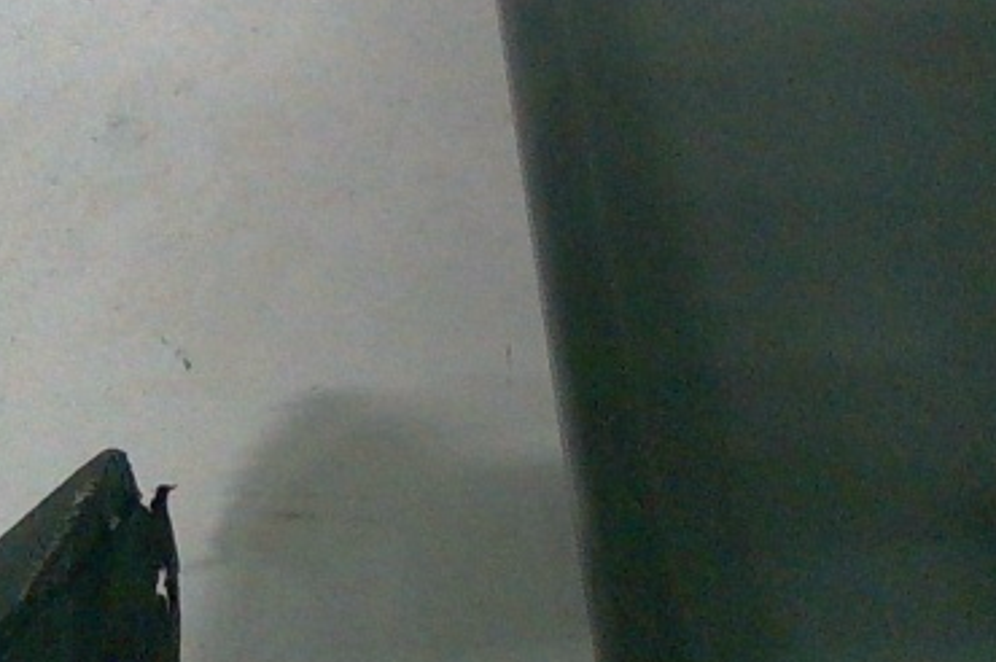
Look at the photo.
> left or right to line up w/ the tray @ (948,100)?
It's right for the tray @ (948,100).
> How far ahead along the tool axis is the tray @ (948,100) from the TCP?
About 5.0 cm along the axis.
